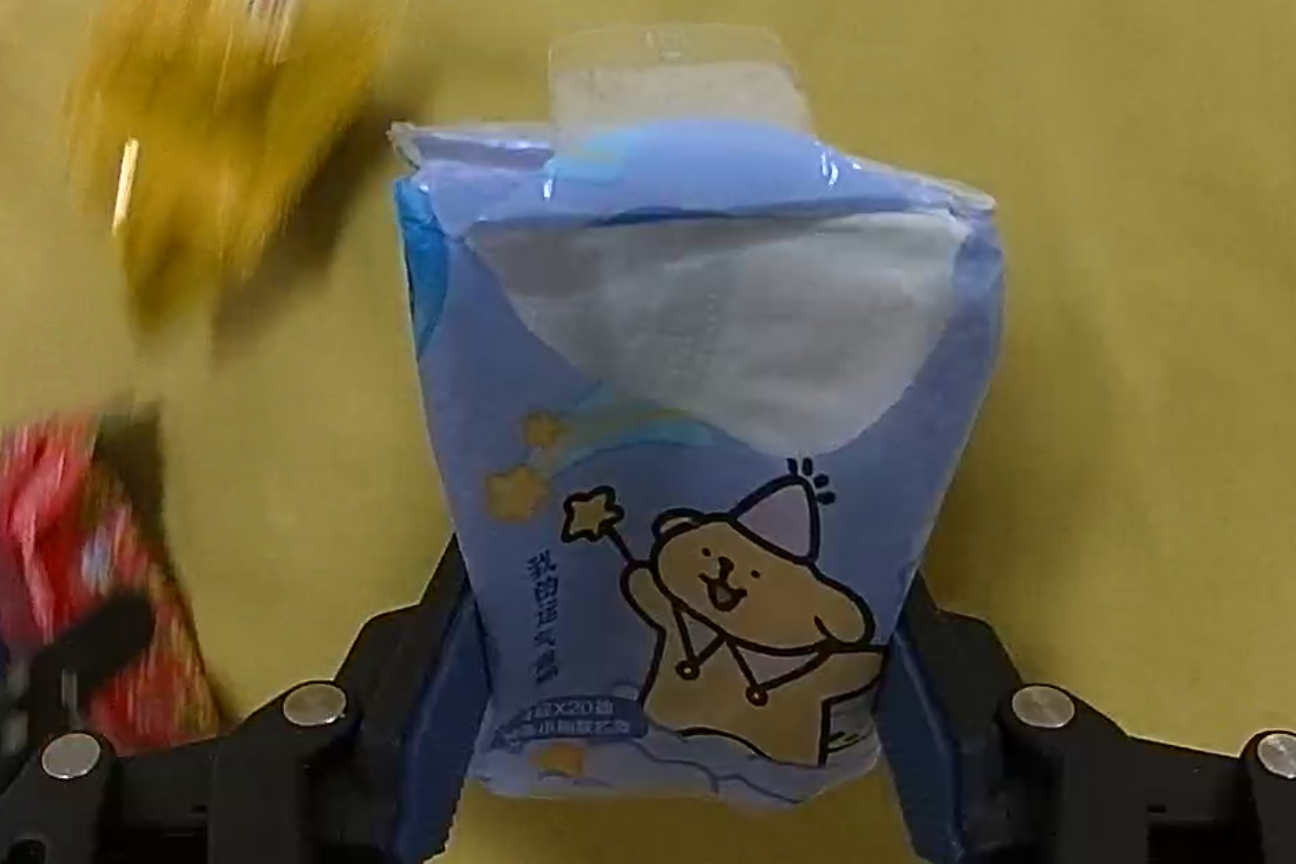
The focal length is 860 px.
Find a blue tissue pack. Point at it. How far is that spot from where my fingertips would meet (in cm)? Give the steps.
Where the fingertips would meet: at (681, 556), depth ≈ 12.9 cm
Blue tissue pack: at (697, 450), depth ≈ 8.6 cm
Ahead = object depth − fingertip depth = 8.6 − 12.9 = -4.3 cm
Right of the fingertips ≈ 0.1 cm
Down from the fingertips ≈ -2.3 cm
Straight-line distance = √(ahead² + right² + down²) = √((-4.3)² + 0.1² + (-2.3)²) = 4.9 cm
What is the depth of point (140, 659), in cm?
17.4
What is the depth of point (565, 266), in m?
0.08
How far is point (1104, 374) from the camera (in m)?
0.13
